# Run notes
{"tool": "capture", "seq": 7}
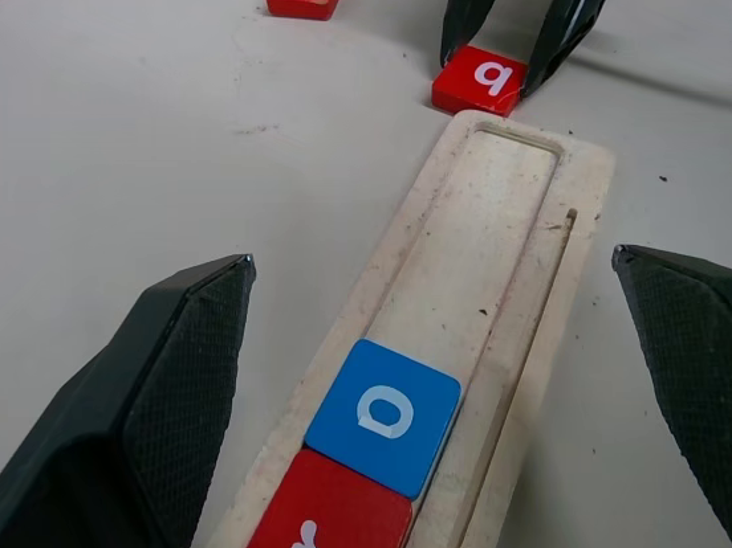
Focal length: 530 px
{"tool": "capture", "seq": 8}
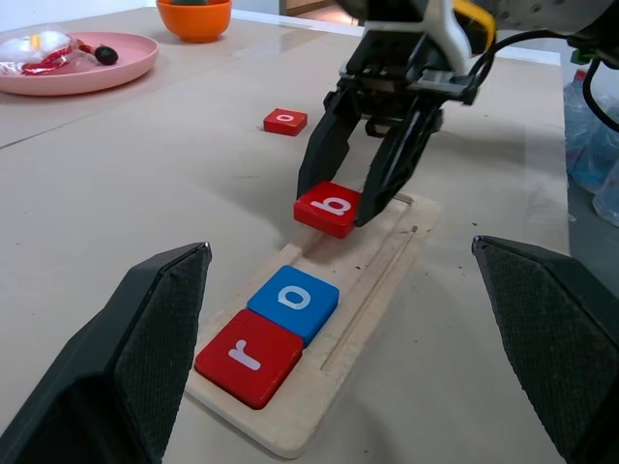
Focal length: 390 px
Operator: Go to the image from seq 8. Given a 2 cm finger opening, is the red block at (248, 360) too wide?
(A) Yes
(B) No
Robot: (A) Yes
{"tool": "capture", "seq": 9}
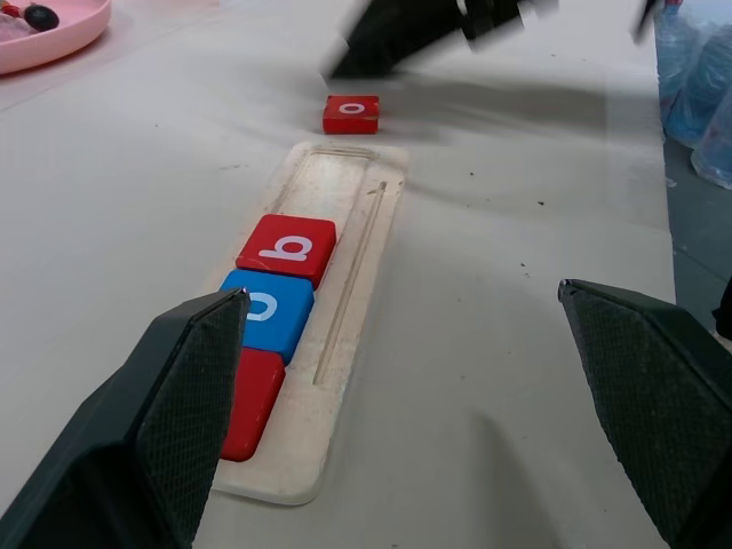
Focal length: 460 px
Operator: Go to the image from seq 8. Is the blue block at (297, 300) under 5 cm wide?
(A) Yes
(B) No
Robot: (A) Yes
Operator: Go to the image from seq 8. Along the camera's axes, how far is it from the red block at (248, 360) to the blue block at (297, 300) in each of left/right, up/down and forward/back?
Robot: 1.8 cm right; 1.8 cm up; 2.3 cm forward
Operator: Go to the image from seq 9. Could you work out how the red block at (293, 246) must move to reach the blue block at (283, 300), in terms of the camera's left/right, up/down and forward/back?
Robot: 0.0 cm left; 1.9 cm down; 2.0 cm back
